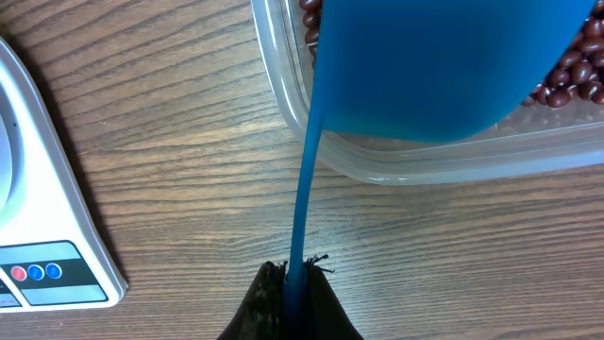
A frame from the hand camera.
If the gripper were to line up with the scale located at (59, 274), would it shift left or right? Left
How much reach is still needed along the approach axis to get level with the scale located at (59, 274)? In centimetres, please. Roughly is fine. 8 centimetres
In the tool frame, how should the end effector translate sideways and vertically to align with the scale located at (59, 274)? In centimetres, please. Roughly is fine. Left: 16 centimetres, down: 8 centimetres
